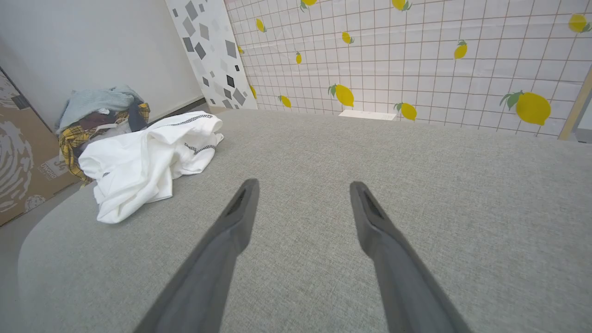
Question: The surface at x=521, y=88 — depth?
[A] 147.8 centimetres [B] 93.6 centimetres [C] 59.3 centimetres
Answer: [C]

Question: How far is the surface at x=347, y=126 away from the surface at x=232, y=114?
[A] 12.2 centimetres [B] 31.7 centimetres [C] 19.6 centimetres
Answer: [B]

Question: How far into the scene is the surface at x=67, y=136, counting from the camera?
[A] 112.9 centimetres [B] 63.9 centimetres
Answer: [A]

